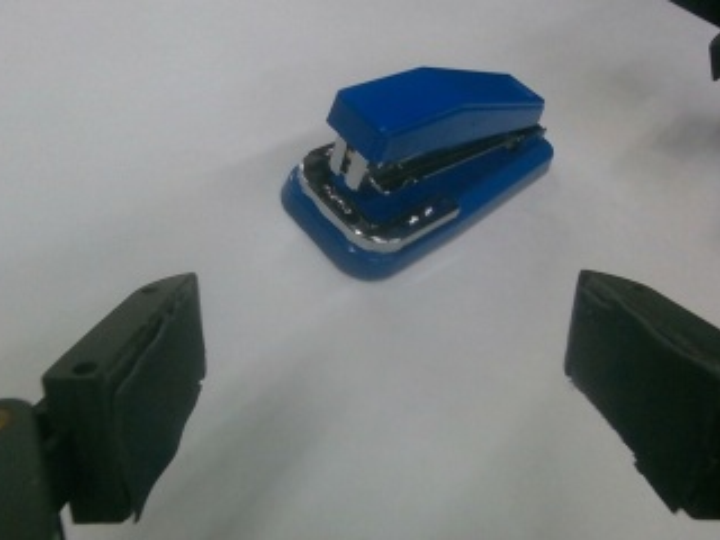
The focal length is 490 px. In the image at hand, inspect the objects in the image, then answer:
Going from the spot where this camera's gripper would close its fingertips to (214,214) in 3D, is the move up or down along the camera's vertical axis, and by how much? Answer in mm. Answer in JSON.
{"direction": "up", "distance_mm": 27}

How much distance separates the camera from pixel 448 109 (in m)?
0.16

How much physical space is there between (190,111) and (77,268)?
91 millimetres

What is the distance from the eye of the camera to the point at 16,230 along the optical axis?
0.500ft

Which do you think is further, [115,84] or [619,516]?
[115,84]

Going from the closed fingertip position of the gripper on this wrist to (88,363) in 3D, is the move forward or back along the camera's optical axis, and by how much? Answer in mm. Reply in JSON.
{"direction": "back", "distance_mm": 49}

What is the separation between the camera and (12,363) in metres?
0.13

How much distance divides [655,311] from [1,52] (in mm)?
255

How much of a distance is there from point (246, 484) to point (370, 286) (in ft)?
0.26

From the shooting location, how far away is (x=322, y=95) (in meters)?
0.24

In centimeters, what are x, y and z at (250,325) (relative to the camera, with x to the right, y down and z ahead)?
(-3.5, 1.8, 15.4)

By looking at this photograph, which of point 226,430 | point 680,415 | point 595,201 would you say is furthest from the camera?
point 595,201

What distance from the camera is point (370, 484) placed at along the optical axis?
134mm

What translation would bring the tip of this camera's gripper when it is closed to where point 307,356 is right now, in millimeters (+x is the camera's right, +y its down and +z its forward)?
(-22, 21, 39)

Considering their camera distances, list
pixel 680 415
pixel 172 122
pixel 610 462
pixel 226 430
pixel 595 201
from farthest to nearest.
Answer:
1. pixel 595 201
2. pixel 172 122
3. pixel 610 462
4. pixel 226 430
5. pixel 680 415

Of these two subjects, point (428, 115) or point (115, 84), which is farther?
point (115, 84)

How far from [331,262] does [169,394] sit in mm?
104

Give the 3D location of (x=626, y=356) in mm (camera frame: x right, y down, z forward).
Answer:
(43, 14, 81)

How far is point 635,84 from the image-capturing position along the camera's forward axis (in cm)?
33.0

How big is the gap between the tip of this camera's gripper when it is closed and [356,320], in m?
0.05

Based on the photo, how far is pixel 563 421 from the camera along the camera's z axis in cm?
16.1

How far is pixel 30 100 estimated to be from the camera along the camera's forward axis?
0.19m

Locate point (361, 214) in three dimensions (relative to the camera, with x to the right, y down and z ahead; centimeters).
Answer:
(0.0, -1.9, 17.3)

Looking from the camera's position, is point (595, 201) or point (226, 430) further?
point (595, 201)

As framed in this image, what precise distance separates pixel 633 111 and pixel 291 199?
23.9 centimetres

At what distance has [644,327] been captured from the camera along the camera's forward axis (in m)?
0.08

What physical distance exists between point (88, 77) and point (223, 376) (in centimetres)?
15.2
